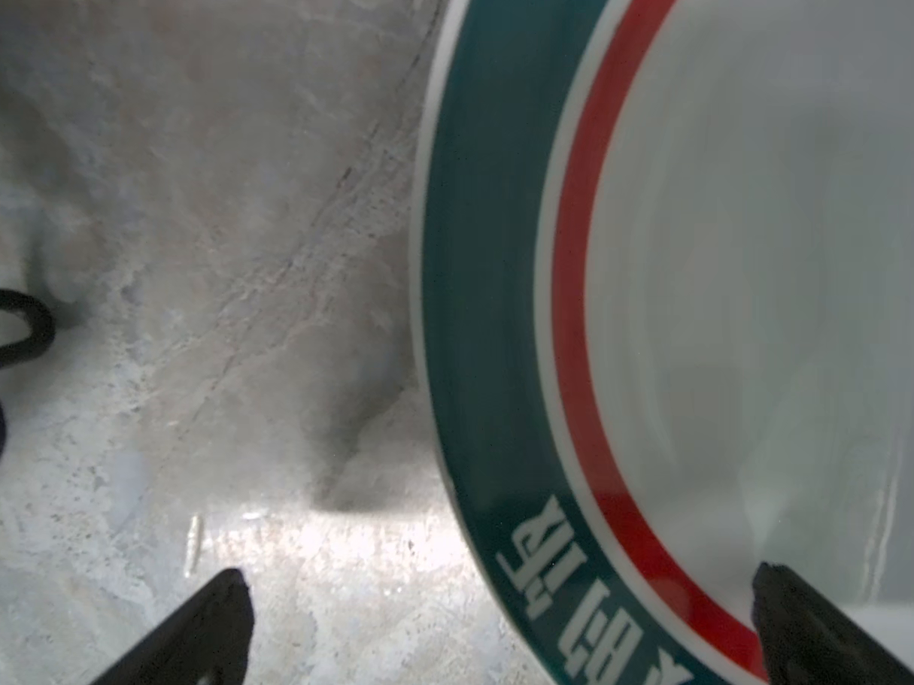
> How far must I push the gripper forward so the fingertips line up with the lettered plate seen at (806, 227)?
The approach depth from the fingertips to the lettered plate seen at (806, 227) is about 0.9 inches.
> Check whether the lettered plate seen at (806, 227) lies right of the TCP. True or false?
true
> Identify whether the end effector should move up or down in the wrist image to point at the lettered plate seen at (806, 227).
Going by the hand-eye camera, the hand must shift toward the lettered plate seen at (806, 227) up.
